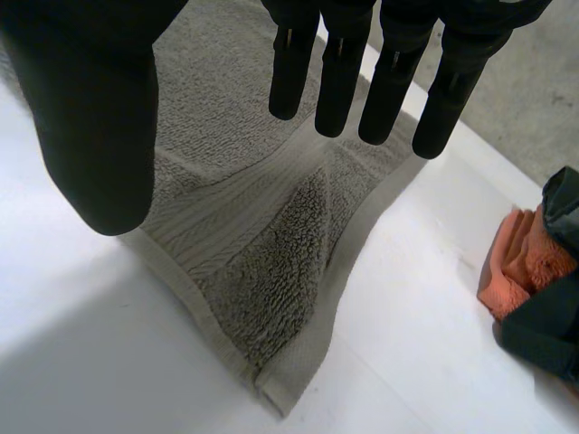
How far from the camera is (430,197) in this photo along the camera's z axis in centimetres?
32.5

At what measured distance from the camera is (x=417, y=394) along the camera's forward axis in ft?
0.617

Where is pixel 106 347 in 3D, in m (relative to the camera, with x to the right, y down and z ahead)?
(-0.069, 0.051, 0.135)

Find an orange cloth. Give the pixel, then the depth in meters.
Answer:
(519, 262), 0.273 meters

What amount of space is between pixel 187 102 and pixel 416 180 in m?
0.213

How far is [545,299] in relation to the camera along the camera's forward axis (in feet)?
0.792

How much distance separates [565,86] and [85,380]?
646 millimetres

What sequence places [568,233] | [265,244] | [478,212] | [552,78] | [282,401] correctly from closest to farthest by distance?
1. [282,401]
2. [265,244]
3. [568,233]
4. [478,212]
5. [552,78]

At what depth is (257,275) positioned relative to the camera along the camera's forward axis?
182mm

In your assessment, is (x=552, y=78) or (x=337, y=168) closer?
(x=337, y=168)

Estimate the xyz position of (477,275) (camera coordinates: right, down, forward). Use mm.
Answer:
(152, 49, 282)

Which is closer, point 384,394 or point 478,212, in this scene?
point 384,394

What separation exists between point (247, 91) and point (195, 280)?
0.177 m

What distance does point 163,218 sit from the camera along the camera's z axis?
180 mm

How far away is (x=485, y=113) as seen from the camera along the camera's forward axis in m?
0.573

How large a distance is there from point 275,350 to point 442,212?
22.3cm

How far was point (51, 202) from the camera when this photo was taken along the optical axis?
15.6 centimetres

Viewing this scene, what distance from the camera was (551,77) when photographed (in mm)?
505
